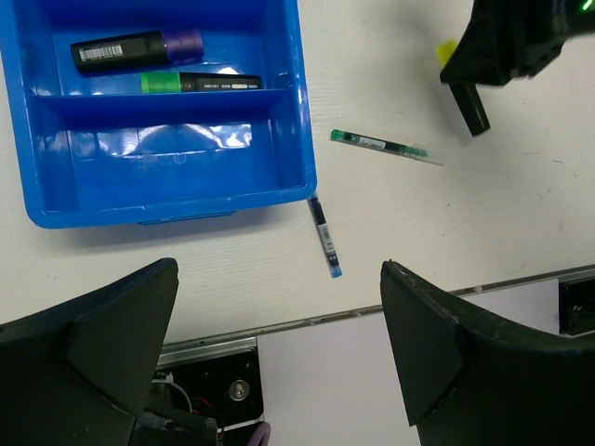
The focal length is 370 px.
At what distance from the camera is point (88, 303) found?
0.313 ft

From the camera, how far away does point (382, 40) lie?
39.1 centimetres

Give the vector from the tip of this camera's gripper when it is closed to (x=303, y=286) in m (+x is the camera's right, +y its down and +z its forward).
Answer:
(0.019, 0.045, 0.228)

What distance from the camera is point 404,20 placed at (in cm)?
39.8

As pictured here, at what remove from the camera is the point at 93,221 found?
244mm

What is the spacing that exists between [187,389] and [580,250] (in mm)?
525

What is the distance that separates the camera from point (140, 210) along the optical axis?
252 millimetres

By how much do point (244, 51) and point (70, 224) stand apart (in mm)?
222

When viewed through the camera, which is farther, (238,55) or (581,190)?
(581,190)

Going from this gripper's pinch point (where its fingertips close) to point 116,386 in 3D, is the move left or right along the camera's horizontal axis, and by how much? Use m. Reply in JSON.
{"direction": "left", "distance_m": 0.043}

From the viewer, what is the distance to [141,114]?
1.015ft

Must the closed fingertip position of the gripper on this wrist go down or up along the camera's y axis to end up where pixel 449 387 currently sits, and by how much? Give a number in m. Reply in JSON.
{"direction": "down", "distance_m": 0.021}

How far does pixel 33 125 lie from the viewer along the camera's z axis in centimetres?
23.4

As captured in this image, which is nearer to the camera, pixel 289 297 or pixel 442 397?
pixel 442 397

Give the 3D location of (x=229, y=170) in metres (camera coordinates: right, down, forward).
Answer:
(-0.058, -0.053, 0.348)

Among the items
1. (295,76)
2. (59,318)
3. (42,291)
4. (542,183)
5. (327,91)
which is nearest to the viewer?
(59,318)

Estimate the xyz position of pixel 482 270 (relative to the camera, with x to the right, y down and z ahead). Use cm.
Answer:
(23.4, 5.4, 44.2)

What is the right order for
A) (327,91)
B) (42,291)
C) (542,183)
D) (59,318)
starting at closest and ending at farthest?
1. (59,318)
2. (42,291)
3. (327,91)
4. (542,183)

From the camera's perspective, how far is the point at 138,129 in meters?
0.323

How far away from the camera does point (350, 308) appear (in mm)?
394

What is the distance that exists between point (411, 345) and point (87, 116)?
30.3 cm

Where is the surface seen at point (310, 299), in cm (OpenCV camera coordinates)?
(2.1, 7.6, 38.1)

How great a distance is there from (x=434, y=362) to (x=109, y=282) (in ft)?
1.006

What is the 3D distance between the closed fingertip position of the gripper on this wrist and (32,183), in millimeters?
187

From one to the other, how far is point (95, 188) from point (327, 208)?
0.719ft

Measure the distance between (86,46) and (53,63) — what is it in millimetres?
30

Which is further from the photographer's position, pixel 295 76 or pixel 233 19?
pixel 233 19
